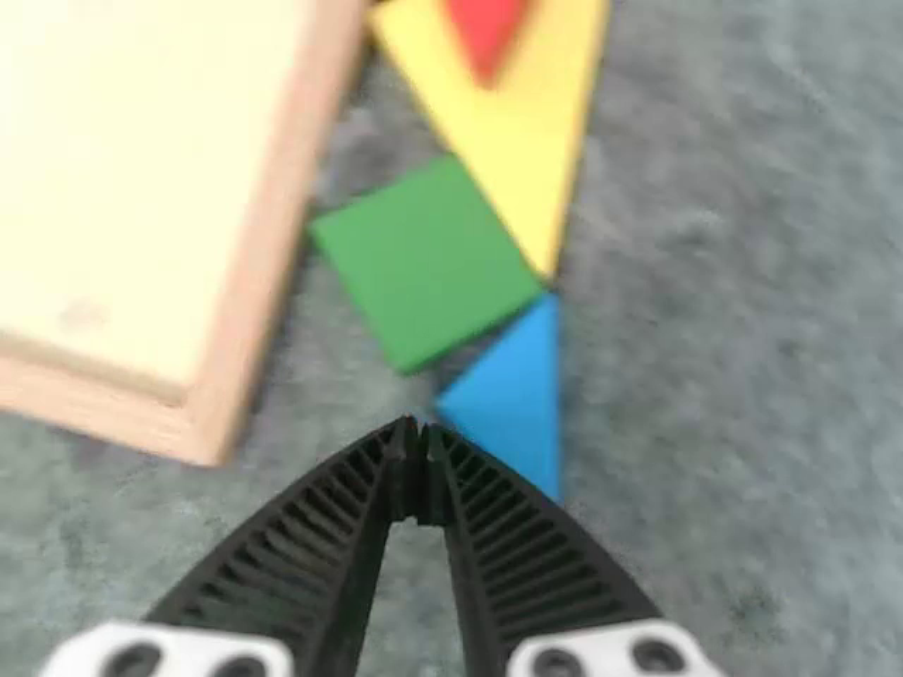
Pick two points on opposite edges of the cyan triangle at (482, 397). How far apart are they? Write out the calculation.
Real span ≈ 2.5 cm
Edges: (437, 399), (557, 396)
Apparent span = √((557 − 437)² + (399 − 396)²) = 120 px
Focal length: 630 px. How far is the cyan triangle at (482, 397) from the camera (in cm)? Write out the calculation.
Depth = focal length × real span / apparent span = 630 × 2.5 / 120 = 13.1 cm
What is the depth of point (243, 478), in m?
0.133
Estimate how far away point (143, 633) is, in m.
0.072
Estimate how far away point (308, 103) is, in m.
0.133
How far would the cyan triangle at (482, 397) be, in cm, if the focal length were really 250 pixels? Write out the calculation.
Depth = focal length × real span / apparent span = 250 × 2.5 / 120 = 5.2 cm
